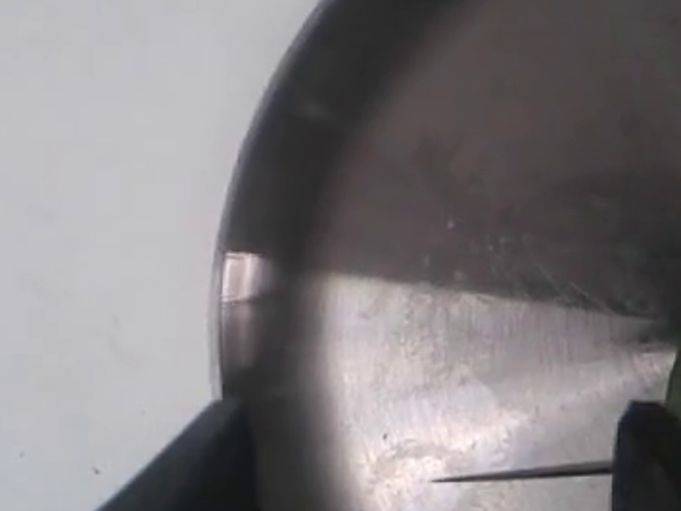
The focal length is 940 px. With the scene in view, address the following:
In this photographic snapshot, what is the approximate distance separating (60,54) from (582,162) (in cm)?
15.0

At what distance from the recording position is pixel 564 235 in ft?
0.74

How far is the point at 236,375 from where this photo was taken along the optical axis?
0.832 feet

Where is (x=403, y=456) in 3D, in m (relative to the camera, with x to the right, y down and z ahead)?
(0.016, 0.050, 0.240)

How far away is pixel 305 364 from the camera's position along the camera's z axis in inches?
9.75

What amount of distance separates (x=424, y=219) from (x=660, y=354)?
0.07 meters

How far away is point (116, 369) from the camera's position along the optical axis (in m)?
0.27

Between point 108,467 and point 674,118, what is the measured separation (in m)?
0.18

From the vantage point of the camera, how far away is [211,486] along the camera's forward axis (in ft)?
0.33

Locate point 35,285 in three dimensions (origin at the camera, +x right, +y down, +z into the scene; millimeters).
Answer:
(-86, 8, 278)

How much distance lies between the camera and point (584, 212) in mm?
224

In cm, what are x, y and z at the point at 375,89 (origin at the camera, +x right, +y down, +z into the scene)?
(0.9, -4.3, 24.0)

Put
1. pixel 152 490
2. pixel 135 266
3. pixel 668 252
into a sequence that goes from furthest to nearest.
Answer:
pixel 135 266 > pixel 668 252 > pixel 152 490

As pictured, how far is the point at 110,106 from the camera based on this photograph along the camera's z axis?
0.880ft

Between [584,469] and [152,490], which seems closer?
[152,490]

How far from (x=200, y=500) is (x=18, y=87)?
0.21 metres

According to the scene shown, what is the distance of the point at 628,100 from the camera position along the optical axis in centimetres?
22.0

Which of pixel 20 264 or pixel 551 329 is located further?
pixel 20 264

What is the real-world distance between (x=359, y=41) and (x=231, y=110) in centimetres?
4.0

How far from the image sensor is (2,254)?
0.28 meters

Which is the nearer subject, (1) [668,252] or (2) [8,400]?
(1) [668,252]

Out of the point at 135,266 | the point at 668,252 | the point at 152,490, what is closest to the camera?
the point at 152,490

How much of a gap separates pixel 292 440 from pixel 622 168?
0.356 feet
